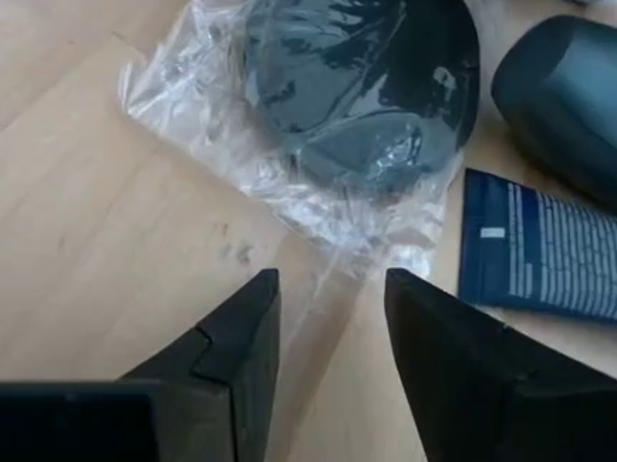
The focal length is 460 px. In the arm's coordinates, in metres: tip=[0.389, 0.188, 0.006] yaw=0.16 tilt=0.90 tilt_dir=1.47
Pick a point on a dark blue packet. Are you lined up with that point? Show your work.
Dark blue packet: at (558, 258)
Where the gripper would land if it went straight down: (325, 293)
Gap right in the image ≈ 0.066 m
Gap up in the image ≈ 0.015 m
Image right, in the arm's axes = (cos(yaw), sin(yaw)) = (cos(0.16), sin(0.16)) = (0.987, 0.159)
Image up, in the arm's axes = (-sin(yaw), cos(yaw)) = (-0.159, 0.987)
Move = gap right · image right + gap up · image up = 0.066 · (0.987, 0.159) + 0.015 · (-0.159, 0.987) = (0.063, 0.025) m
New position = tip + move = (0.389, 0.188) + (0.063, 0.025) = (0.452, 0.213) m
Length of the move = √(0.063² + 0.025²) = 0.068 m
Lined up (within 0.02 m)? 0.068 ≥ 0.02, so no
